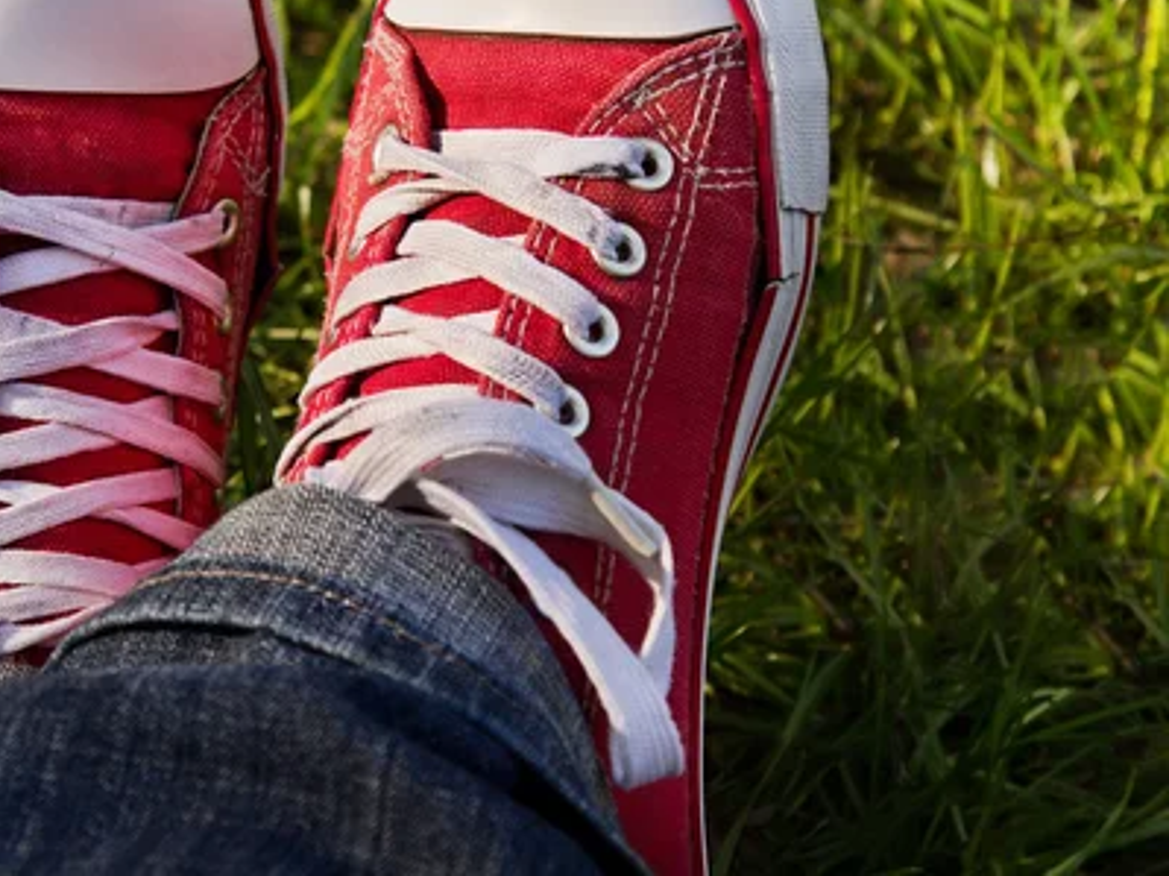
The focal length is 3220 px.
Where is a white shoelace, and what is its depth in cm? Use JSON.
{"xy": [525, 429], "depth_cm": 64.6}
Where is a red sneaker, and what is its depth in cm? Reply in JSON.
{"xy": [30, 232], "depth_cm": 71.0}
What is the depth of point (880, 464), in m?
0.72
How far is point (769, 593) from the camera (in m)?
0.71
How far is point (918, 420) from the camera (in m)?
0.72
